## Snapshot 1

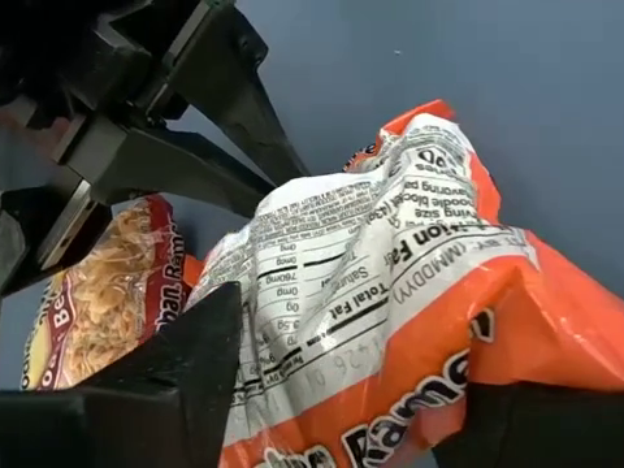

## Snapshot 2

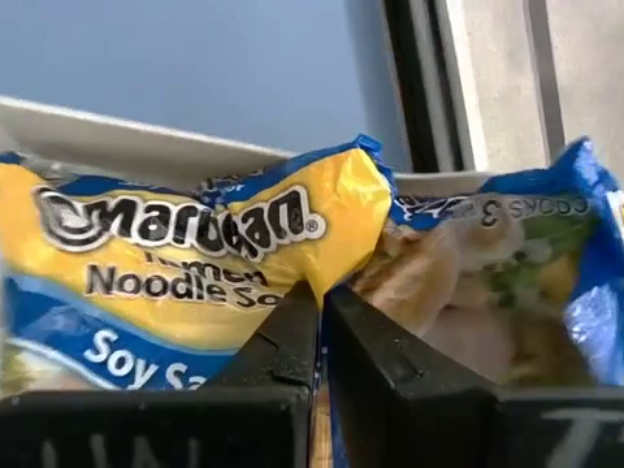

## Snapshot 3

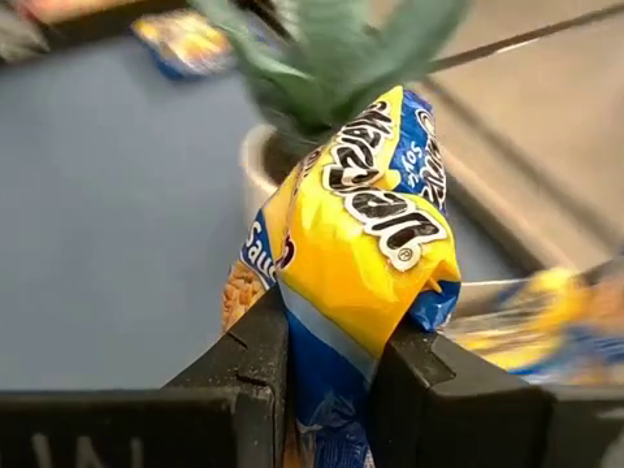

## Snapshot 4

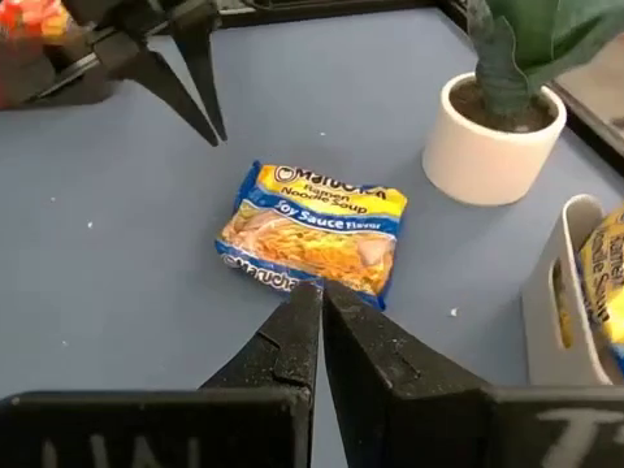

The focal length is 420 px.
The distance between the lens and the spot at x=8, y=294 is 12.0 inches.
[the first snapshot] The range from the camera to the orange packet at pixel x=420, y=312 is 2.9 inches.
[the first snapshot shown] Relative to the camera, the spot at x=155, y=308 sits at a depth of 7.0 inches.
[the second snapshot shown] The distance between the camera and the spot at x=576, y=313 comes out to 4.1 inches.
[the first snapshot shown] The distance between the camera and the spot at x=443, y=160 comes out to 3.7 inches.
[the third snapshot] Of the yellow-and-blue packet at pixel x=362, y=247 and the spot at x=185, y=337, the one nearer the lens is the yellow-and-blue packet at pixel x=362, y=247.
